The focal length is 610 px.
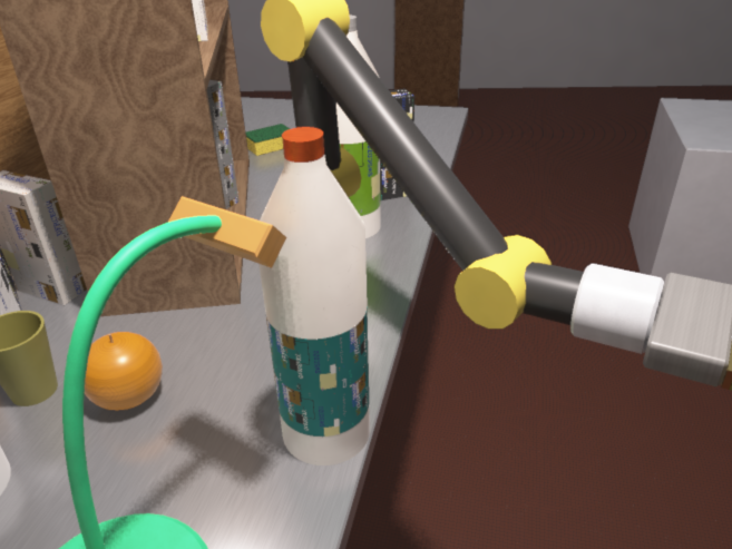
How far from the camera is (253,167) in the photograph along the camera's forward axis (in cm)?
117.4

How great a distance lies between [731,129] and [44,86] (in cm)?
187.5

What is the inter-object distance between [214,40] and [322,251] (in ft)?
1.608

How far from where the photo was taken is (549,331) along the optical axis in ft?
6.080

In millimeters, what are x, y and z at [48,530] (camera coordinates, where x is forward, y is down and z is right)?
(524, 223, -277)

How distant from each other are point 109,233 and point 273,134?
0.574 m

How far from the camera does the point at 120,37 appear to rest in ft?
1.989

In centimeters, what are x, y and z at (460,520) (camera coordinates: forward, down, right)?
(132.1, 53.0, 20.3)

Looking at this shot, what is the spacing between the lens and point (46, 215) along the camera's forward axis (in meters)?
0.748

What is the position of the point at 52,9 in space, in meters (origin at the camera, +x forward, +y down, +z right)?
(0.584, -0.257, -0.303)

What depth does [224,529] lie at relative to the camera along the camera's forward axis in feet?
1.717

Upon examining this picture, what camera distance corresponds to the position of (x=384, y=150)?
23.47 inches

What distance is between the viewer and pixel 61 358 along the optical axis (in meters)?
0.716

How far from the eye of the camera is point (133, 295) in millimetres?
771

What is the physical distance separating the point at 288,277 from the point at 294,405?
14.0cm

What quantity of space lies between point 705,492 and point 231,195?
1.209m

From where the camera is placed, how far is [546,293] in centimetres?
53.9

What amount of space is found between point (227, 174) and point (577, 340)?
1241 mm
